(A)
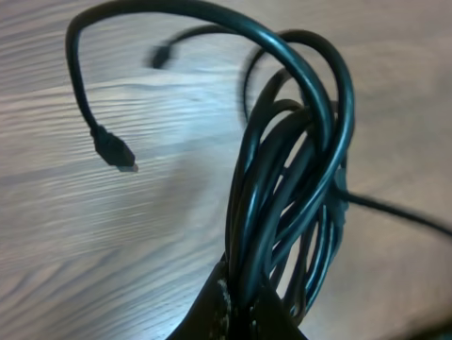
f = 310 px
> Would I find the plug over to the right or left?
left
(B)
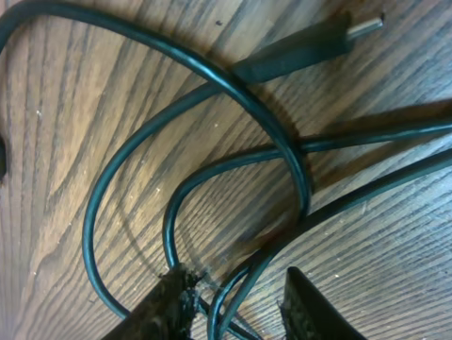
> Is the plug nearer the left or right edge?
right
